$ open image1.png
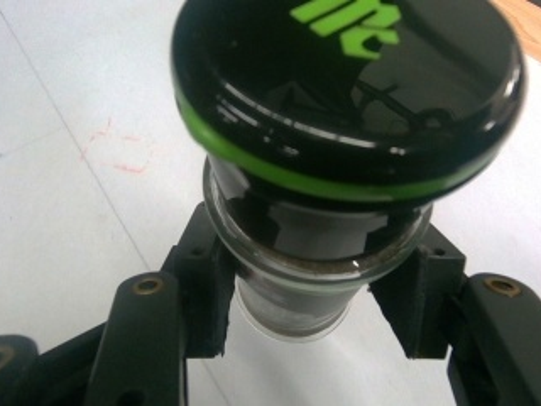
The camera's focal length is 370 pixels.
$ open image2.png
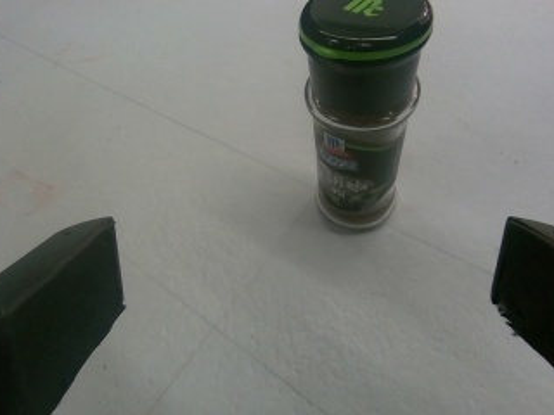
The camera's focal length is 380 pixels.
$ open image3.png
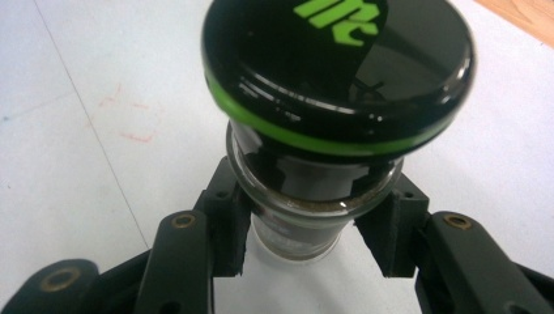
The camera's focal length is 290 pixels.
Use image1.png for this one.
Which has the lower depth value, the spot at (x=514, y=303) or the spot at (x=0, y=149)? the spot at (x=514, y=303)
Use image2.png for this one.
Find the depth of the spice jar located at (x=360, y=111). around 130 millimetres
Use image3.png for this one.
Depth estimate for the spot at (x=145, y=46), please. around 201 millimetres
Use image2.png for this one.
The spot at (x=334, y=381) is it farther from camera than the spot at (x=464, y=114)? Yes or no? no
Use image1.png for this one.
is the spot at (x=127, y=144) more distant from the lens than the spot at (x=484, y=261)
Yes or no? yes
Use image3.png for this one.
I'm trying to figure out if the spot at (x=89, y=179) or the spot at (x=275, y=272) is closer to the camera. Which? the spot at (x=275, y=272)
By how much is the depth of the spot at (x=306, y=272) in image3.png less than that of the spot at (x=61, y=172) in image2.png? 119 millimetres
